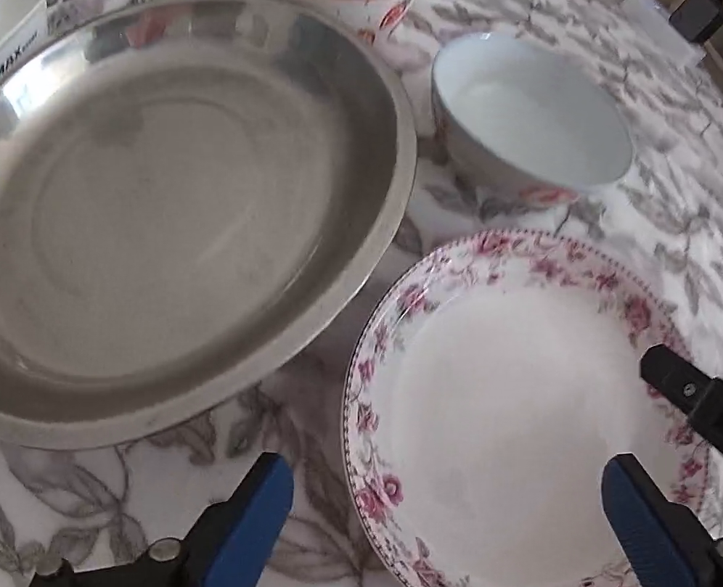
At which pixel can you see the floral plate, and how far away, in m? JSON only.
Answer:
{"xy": [512, 392], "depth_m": 0.185}

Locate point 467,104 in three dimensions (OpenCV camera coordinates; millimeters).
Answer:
(54, -106, 226)

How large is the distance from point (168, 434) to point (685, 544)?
6.91 inches

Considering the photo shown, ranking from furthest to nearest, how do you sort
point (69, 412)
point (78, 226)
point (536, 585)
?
point (78, 226)
point (536, 585)
point (69, 412)

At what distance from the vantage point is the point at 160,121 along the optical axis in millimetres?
195

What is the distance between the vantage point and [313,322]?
0.125 m

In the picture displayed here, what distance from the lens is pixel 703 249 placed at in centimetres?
24.7

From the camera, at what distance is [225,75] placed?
0.207 meters

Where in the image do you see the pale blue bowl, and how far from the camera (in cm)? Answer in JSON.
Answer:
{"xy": [530, 120], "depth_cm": 23.1}

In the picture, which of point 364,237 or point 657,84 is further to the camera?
point 657,84

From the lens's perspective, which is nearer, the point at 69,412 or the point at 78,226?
the point at 69,412

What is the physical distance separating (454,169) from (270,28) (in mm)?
129

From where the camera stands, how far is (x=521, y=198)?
198mm

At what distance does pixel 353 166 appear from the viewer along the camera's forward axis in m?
0.183

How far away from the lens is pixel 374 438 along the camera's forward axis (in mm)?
161

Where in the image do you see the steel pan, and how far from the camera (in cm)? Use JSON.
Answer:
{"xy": [156, 203], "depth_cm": 17.7}

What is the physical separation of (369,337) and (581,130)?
0.175 metres

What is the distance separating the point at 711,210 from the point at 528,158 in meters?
0.179

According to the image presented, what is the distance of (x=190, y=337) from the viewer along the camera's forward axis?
154 millimetres

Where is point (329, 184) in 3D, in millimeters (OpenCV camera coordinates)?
(-15, -47, 188)
